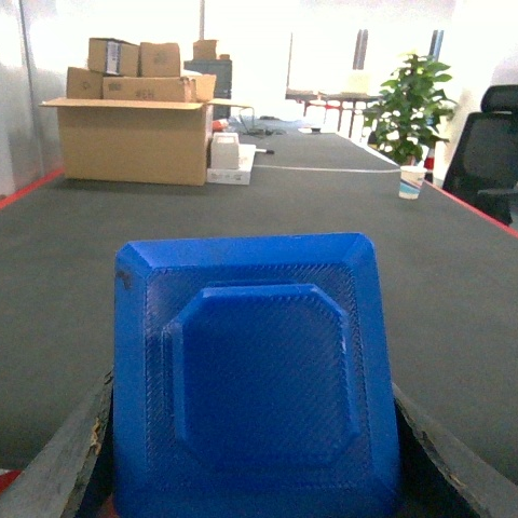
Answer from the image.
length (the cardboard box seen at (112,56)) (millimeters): 154
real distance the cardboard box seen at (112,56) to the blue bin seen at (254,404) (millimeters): 1445
